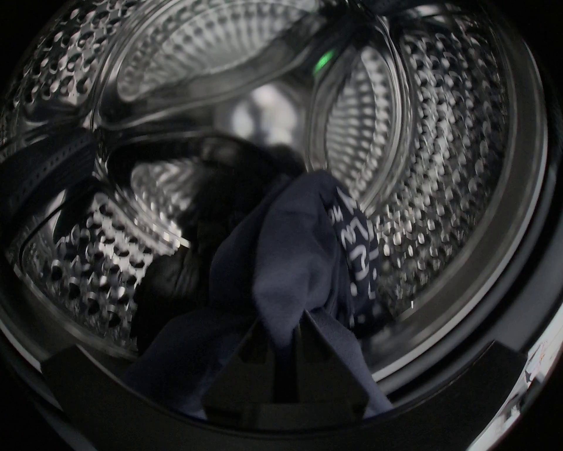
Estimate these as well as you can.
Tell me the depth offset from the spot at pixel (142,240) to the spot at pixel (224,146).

Just about -33 millimetres.

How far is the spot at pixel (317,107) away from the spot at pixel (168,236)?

Roughly 300 millimetres.

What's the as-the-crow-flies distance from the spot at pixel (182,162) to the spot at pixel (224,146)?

Best guess: 60 millimetres.

